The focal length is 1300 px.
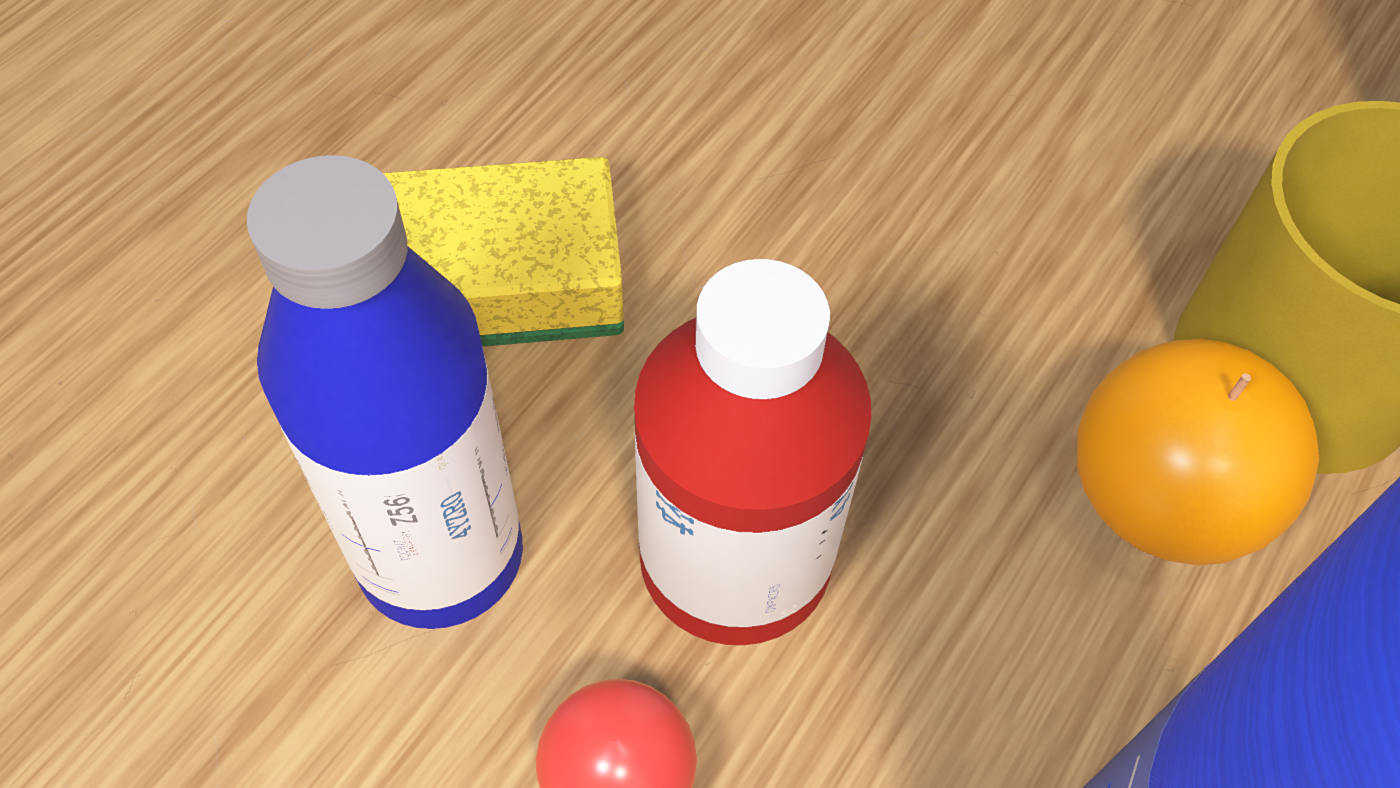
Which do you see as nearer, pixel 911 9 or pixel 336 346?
pixel 336 346

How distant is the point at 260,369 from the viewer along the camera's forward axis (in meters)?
0.299

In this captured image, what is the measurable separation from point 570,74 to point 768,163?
0.290 feet

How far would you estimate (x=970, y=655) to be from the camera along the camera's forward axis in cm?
38.8

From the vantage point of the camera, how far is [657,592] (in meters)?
0.385

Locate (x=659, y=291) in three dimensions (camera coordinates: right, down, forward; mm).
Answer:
(-14, -36, 456)

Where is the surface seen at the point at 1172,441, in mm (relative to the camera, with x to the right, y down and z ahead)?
(132, 13, 363)

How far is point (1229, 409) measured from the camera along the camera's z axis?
1.188 ft

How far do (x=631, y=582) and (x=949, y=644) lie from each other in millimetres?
97

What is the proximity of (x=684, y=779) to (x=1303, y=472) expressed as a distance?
0.629 ft

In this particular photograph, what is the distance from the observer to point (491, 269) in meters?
0.420

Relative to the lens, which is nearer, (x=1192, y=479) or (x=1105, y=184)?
(x=1192, y=479)

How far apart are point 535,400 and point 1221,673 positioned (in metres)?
0.272

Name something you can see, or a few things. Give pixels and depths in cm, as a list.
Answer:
- bottle (383, 395): 28.7 cm

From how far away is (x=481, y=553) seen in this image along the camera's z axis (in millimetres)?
362

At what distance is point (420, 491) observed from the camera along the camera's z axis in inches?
12.51

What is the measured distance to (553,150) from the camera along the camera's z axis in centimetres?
48.9

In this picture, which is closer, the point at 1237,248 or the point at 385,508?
the point at 385,508
